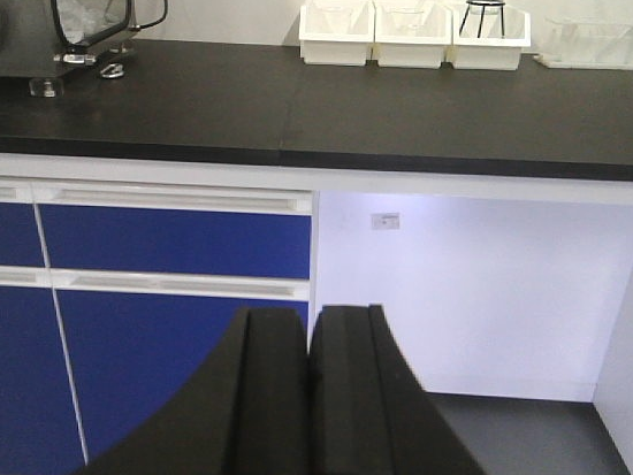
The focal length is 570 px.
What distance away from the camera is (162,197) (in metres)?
0.80

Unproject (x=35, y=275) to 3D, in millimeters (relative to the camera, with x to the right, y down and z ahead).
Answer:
(-425, 57, 864)

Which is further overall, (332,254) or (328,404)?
(332,254)

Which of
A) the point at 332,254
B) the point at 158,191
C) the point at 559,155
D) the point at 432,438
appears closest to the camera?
the point at 432,438

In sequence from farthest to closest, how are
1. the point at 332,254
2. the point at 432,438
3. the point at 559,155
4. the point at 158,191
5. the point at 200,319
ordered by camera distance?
the point at 332,254 > the point at 200,319 > the point at 158,191 > the point at 559,155 > the point at 432,438

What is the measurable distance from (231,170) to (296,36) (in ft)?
2.40

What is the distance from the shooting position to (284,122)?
0.83 metres

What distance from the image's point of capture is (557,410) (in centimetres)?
141.3

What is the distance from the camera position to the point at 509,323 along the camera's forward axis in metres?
1.32

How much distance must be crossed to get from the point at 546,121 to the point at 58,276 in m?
0.78

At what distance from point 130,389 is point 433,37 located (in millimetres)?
887

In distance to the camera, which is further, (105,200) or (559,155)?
(105,200)

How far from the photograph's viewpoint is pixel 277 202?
0.79 metres

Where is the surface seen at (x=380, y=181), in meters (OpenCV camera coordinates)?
(0.085, -0.075, 0.753)

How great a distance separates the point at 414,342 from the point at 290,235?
652 mm

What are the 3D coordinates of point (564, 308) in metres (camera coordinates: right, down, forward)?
(0.550, 0.157, 1.292)

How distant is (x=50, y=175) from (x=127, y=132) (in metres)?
0.12

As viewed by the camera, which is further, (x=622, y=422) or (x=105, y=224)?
(x=622, y=422)

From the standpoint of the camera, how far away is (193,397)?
0.09m

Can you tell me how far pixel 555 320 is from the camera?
1.31 metres

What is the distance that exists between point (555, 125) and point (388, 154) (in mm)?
293

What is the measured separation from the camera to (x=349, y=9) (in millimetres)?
1305

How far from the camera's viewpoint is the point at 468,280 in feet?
4.16
